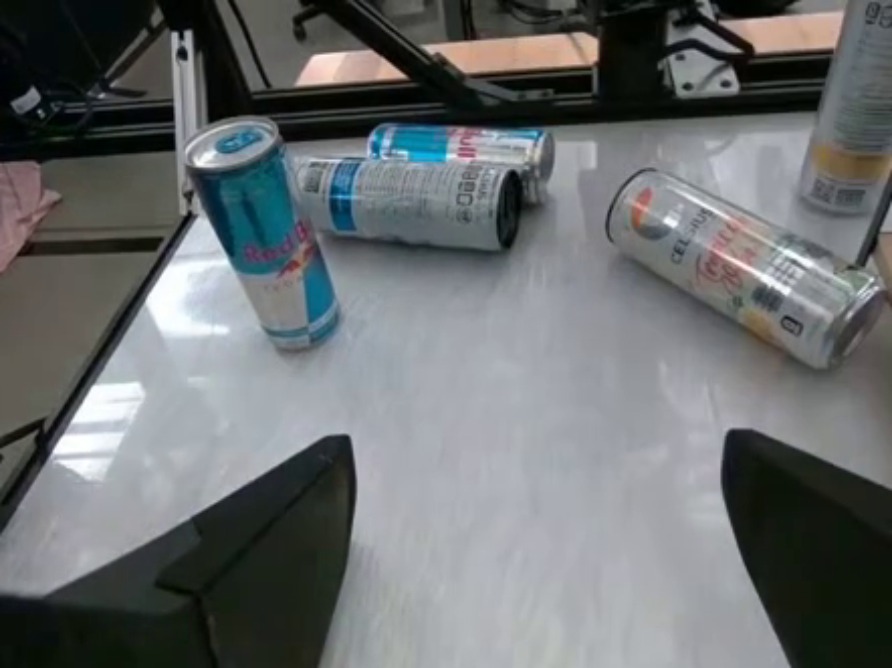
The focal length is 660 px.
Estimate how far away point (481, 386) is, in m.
0.385
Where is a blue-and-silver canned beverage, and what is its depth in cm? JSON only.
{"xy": [239, 170], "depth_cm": 33.0}
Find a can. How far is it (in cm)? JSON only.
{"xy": [798, 295], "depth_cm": 33.4}
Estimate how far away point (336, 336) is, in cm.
42.8
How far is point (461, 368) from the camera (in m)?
0.395
